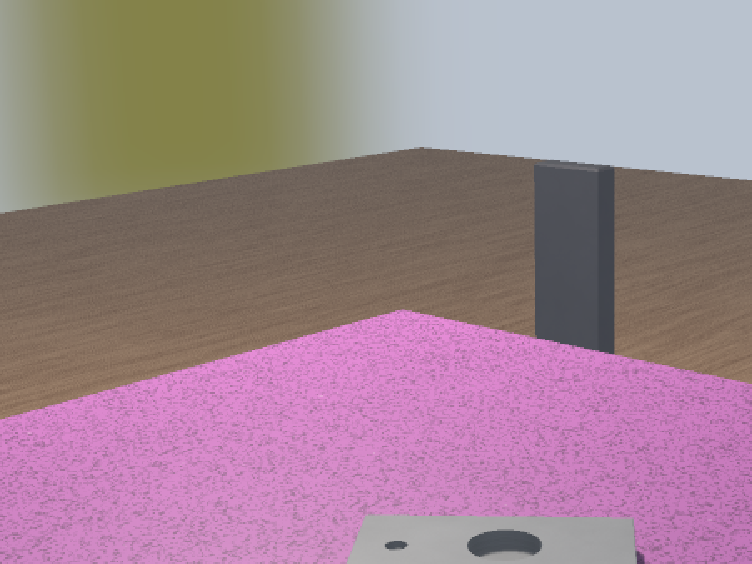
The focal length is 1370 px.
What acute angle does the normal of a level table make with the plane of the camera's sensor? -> 13 degrees
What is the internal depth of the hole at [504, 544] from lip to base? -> 0.3 inches
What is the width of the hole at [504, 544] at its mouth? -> 1.4 inches
